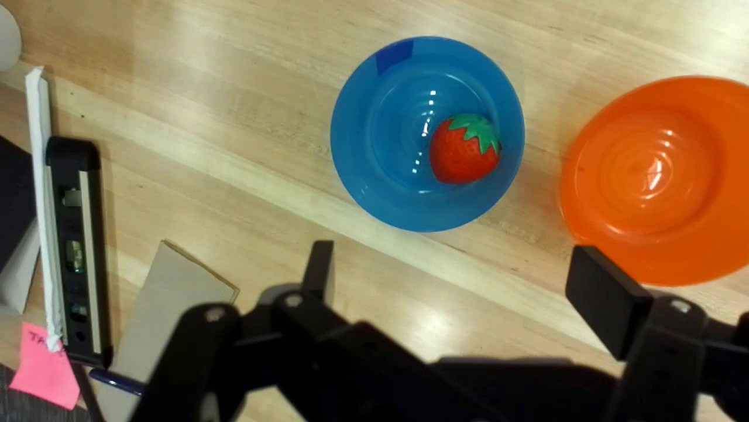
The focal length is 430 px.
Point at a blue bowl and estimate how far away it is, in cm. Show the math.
Position in the image: (398, 146)
Edge pixels: (427, 36), (427, 232)
Size in pixels = 232 - 36 = 196 px
True size ≈ 13.1 cm
Depth = focal length * true size / size in pixels = 430 * 13.1 / 196 = 28.7 cm
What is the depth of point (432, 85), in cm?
29.8
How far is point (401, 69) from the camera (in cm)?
29.4
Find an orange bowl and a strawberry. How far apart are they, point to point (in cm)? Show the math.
Orange bowl: at (649, 170), depth ≈ 28.3 cm
Strawberry: at (459, 157), depth ≈ 26.6 cm
Offset in the image plane ≈ 12.9 cm
Depth offset = 28.3 - 26.6 = 1.7 cm
Straight-line distance = sqrt(offset in the image plane^2 + depth offset^2) = sqrt(12.9^2 + 1.7^2) = 13.0 cm
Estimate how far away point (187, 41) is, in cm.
33.1
